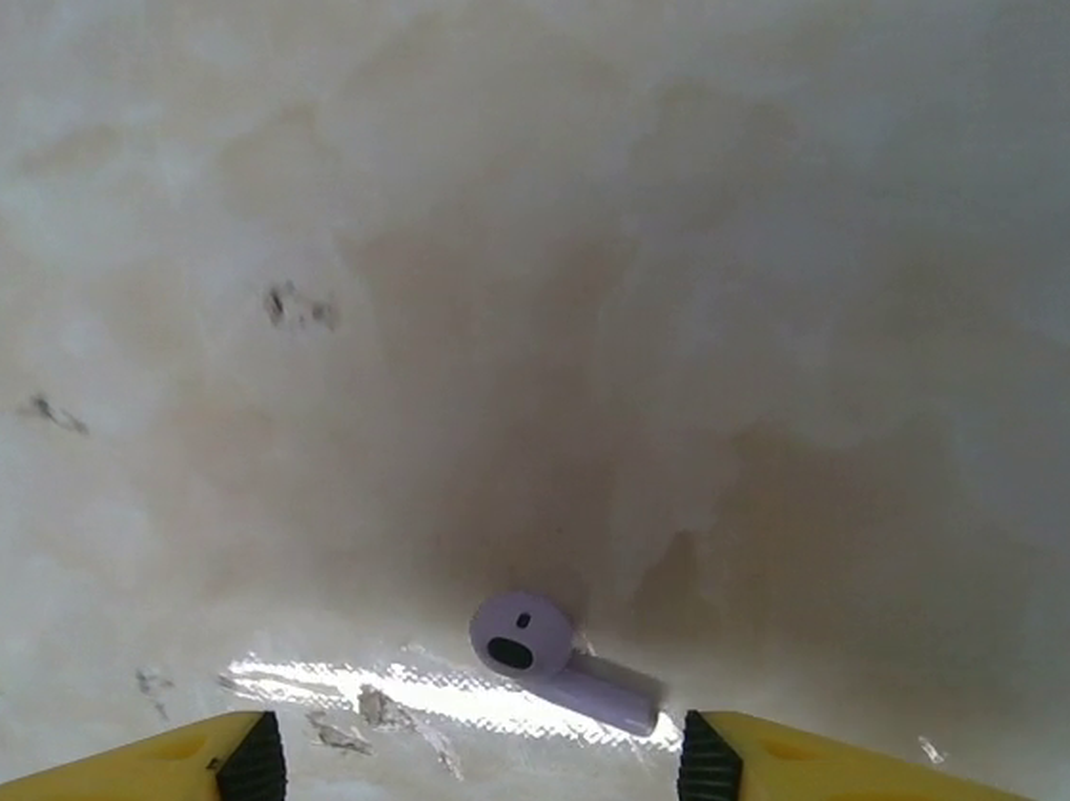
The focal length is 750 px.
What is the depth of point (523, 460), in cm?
11.7
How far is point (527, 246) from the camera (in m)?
0.11
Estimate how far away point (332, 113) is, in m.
0.12
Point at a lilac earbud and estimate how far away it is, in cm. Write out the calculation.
Location: (523, 634)
Endpoints: (479, 610), (656, 715)
Apparent span = √((656 − 479)² + (715 − 610)²) = 206 px
True span ≈ 3.3 cm
Depth = focal length × true span ÷ apparent span = 750 × 3.3 ÷ 206 = 12.0 cm
